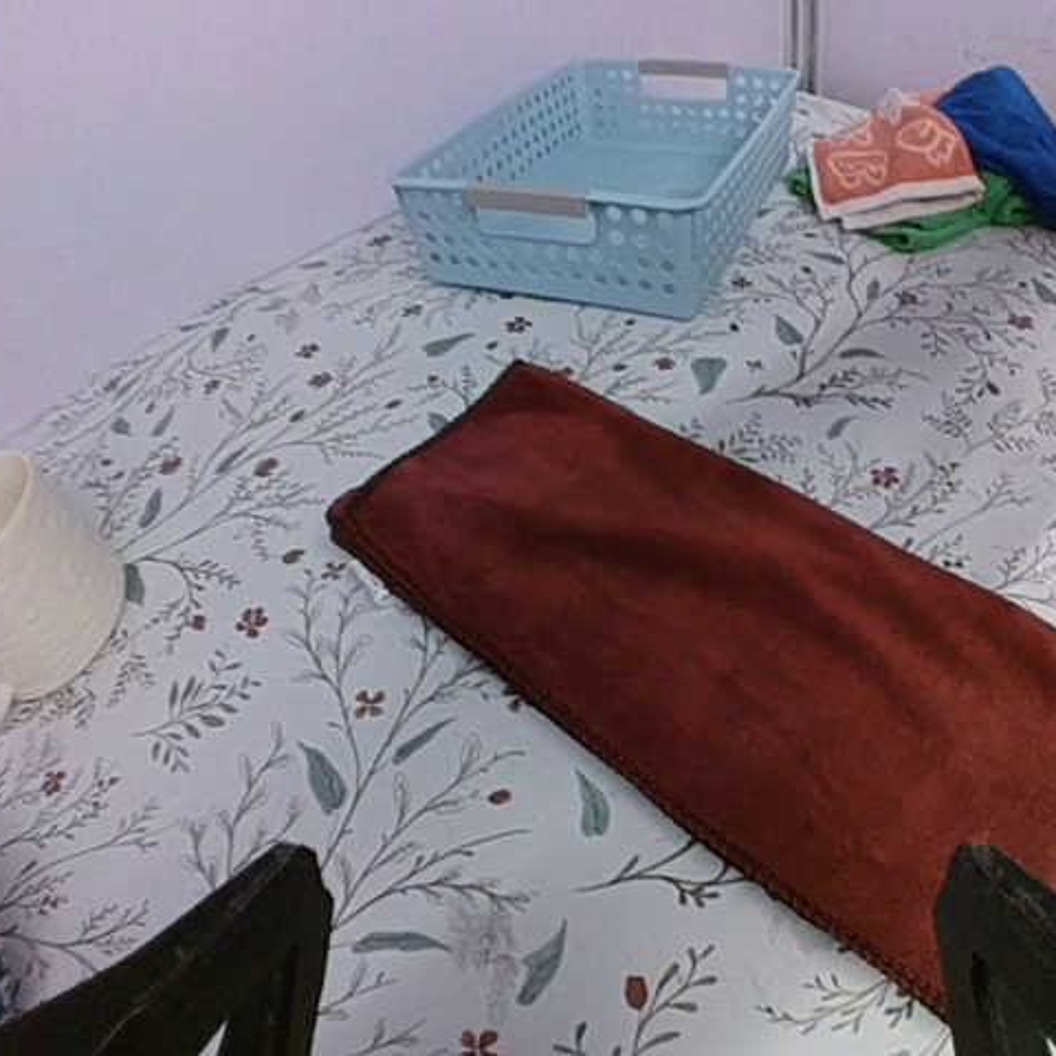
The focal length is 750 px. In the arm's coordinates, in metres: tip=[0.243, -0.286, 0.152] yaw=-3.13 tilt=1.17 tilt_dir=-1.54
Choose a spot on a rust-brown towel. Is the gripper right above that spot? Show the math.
Rust-brown towel: at (830, 705)
Spot straight below the gripper: (659, 994)
Error right in the picture ≈ 0.064 m
Error up in the picture ≈ 0.096 m
Picture right, in the arm's axes = (cos(yaw), sin(yaw)) = (cos(-3.13), sin(-3.13)) = (-1.000, -0.012)
Picture up, in the arm's axes = (-sin(yaw), cos(yaw)) = (0.012, -1.000)
Move = error right × picture right + error up × picture up = 0.064 × (-1.000, -0.012) + 0.096 × (0.012, -1.000) = (-0.063, -0.097) m
New position = tip + move = (0.243, -0.286) + (-0.063, -0.097) = (0.180, -0.383) m
Length of the move = √((-0.063)² + (-0.097)²) = 0.116 m
Lined up (within 0.02 m)? 0.116 ≥ 0.02, so no
